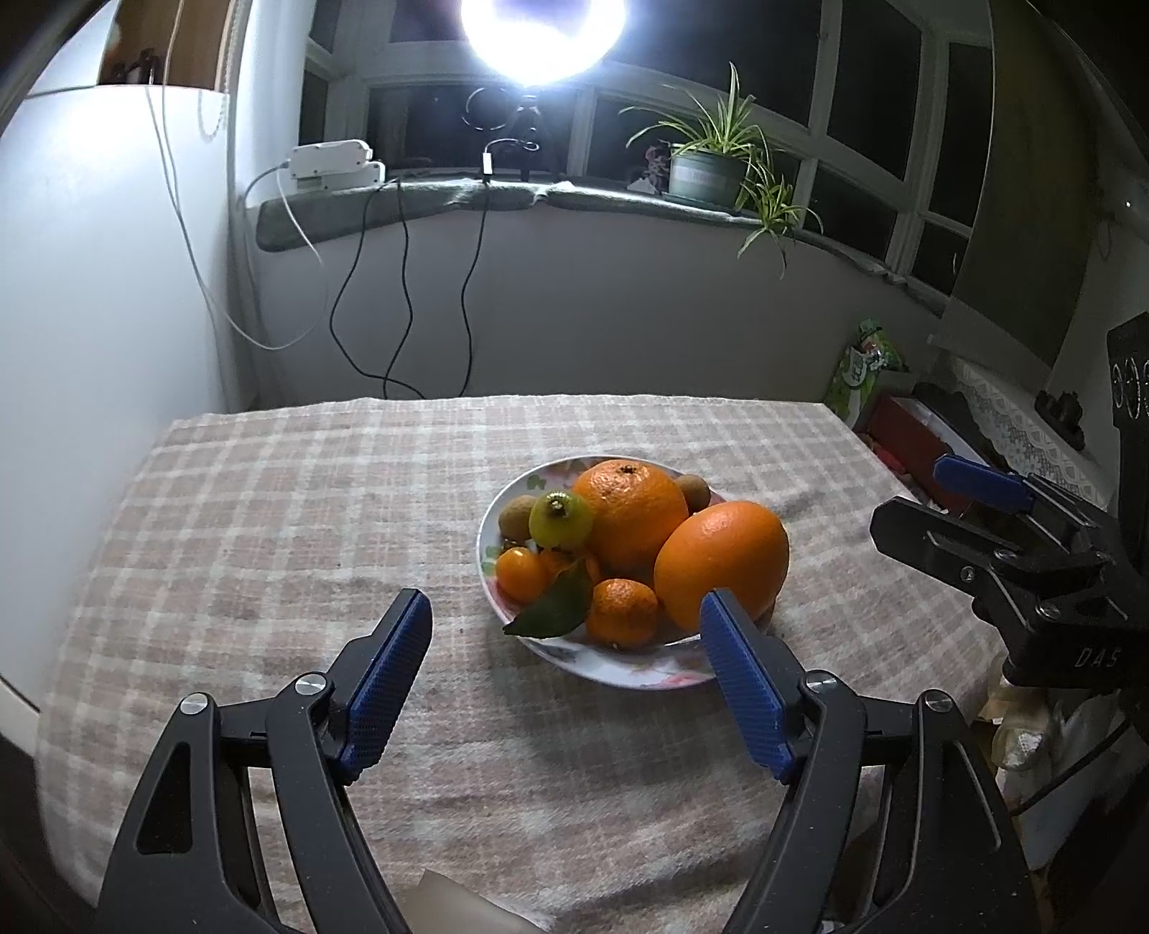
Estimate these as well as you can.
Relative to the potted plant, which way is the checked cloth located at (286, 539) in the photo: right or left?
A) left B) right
A

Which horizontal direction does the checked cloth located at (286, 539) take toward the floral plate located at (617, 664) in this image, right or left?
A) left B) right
B

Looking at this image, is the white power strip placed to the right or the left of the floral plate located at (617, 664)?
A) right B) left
B

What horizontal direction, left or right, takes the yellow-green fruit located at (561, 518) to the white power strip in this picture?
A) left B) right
A

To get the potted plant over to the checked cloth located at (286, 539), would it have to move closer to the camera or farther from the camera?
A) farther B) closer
B

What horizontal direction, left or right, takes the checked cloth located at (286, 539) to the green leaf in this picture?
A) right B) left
A

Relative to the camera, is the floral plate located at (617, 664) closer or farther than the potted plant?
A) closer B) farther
A

